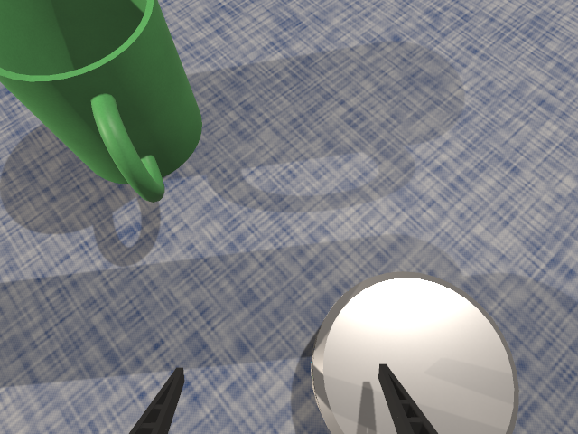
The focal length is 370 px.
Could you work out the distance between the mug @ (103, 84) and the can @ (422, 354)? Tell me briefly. Just about 174 mm.
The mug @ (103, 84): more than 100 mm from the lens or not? yes
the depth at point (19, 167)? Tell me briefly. Close to 235 mm.
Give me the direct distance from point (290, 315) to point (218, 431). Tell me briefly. ~64 mm
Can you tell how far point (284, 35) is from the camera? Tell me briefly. Around 272 mm.
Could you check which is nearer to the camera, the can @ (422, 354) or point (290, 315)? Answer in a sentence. Pretty sure it's the can @ (422, 354).
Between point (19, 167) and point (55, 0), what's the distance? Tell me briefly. About 104 mm, straight-line.
